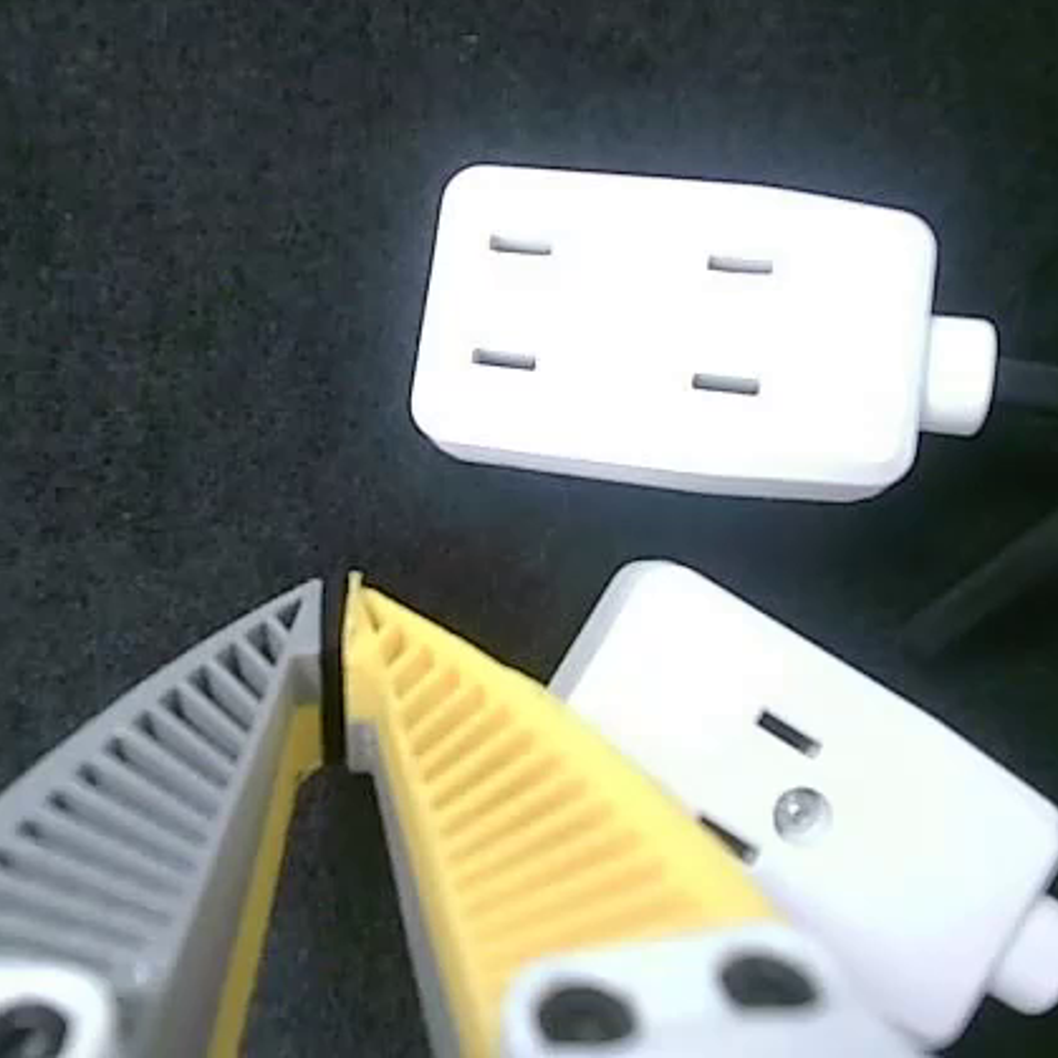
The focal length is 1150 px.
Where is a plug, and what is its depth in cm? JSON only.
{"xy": [652, 332], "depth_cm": 11.5}
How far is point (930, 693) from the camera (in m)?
0.132
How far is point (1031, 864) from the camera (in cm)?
11.1
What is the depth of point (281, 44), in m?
0.141
